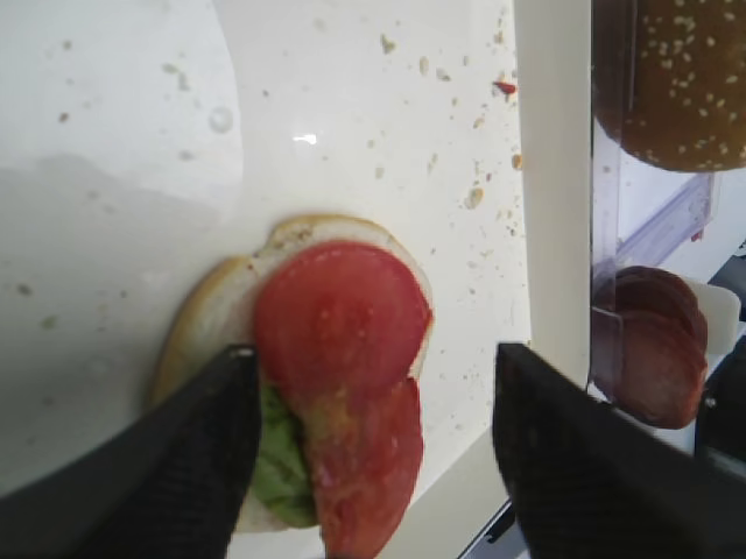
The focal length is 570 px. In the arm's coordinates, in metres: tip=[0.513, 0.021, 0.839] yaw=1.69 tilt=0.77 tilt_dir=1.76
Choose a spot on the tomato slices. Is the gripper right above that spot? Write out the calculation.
Tomato slices: pixel (344, 349)
Where the gripper would land: (306, 345)
Error right in the image ≈ 0.011 m
Error up in the image ≈ -0.004 m
Image right, in the arm's axes = (cos(yaw), sin(yaw)) = (cos(1.69), sin(1.69)) = (-0.119, 0.993)
Image up, in the arm's axes = (-sin(yaw), cos(yaw)) = (-0.993, -0.119)
Move = error right × image right + error up × image up = 0.011 × (-0.119, 0.993) + (-0.004) × (-0.993, -0.119) = (0.003, 0.011) m
Goal = tip + move = (0.513, 0.021) + (0.003, 0.011) = (0.516, 0.032) m
Length of the move = √(0.003² + 0.011²) = 0.011 m
Lined up (within 0.02 m)? 0.011 < 0.02, so yes
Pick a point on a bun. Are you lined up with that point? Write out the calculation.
Bun: pixel (210, 320)
Where the gripper would land: (306, 345)
Error right in the image ≈ -0.017 m
Error up in the image ≈ 0.007 m
Image right, in the arm's axes = (cos(yaw), sin(yaw)) = (cos(1.69), sin(1.69)) = (-0.119, 0.993)
Image up, in the arm's axes = (-sin(yaw), cos(yaw)) = (-0.993, -0.119)
Move = error right × image right + error up × image up = -0.017 × (-0.119, 0.993) + 0.007 × (-0.993, -0.119) = (-0.005, -0.018) m
Goal = tip + move = (0.513, 0.021) + (-0.005, -0.018) = (0.508, 0.003) m
Length of the move = √((-0.005)² + (-0.018)²) = 0.019 m
Lined up (within 0.02 m)? 0.019 < 0.02, so yes
